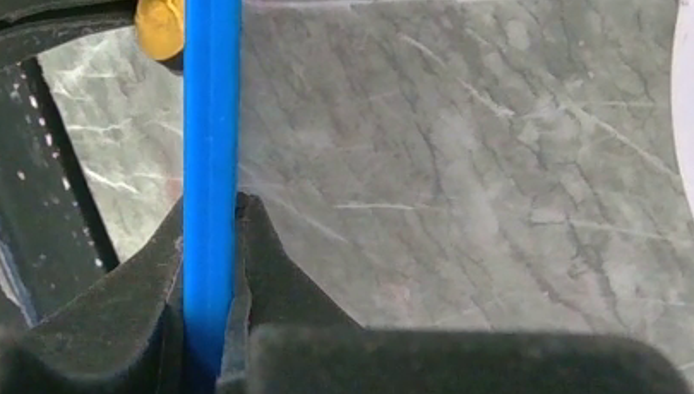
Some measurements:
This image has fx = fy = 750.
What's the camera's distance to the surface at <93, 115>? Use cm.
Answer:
32.5 cm.
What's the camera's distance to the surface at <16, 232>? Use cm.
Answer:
36.6 cm.
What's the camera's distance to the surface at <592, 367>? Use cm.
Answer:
3.5 cm.
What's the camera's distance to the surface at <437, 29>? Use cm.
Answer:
25.4 cm.
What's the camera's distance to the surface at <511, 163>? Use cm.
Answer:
25.9 cm.
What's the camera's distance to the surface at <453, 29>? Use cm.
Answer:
25.2 cm.
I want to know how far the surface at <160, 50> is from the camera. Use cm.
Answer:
24.6 cm.
